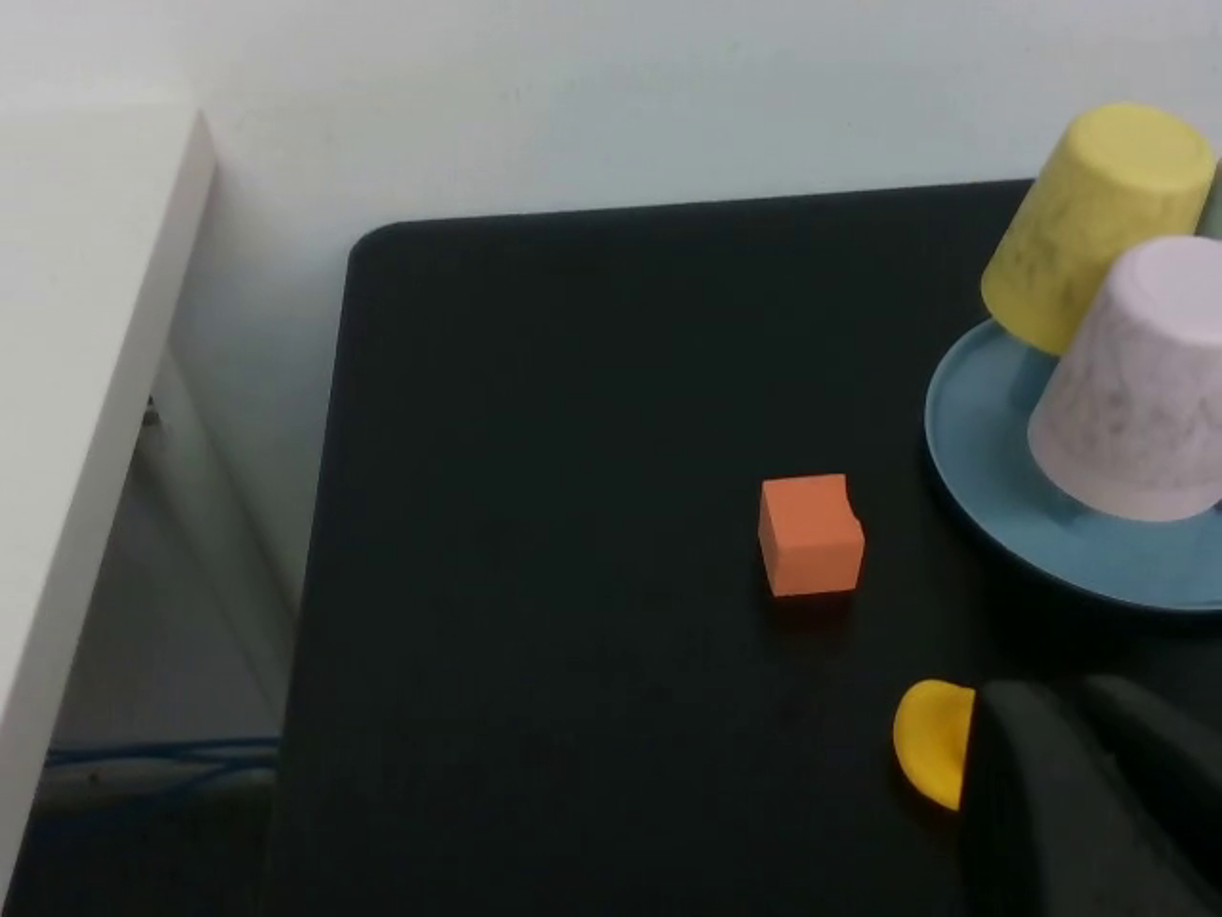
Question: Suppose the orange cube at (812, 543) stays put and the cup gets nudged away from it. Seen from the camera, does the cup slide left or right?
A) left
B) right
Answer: B) right

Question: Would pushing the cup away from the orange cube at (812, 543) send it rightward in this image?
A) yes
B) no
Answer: A) yes

